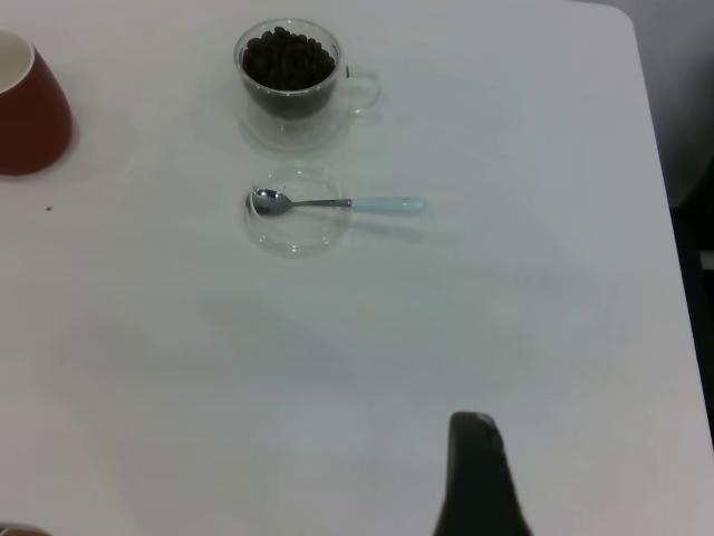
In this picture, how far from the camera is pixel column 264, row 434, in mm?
465 millimetres
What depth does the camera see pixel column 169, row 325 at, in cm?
50.2 centimetres
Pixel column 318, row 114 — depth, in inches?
23.9 inches
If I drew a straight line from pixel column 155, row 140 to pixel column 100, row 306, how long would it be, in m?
0.162 metres
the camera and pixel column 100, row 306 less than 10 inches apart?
No
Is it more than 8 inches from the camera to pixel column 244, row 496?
Yes
